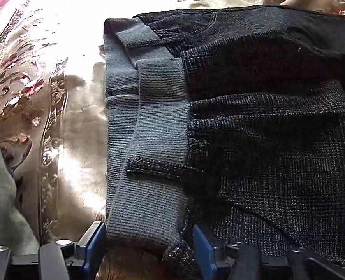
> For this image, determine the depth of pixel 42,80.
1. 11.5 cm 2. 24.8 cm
2.
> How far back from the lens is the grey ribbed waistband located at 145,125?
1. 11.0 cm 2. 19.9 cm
2.
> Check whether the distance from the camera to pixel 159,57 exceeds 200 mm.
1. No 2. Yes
2.
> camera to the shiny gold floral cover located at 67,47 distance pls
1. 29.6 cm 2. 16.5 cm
1.
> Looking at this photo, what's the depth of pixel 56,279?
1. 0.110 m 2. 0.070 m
2.
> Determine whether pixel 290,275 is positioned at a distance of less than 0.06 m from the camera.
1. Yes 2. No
2.
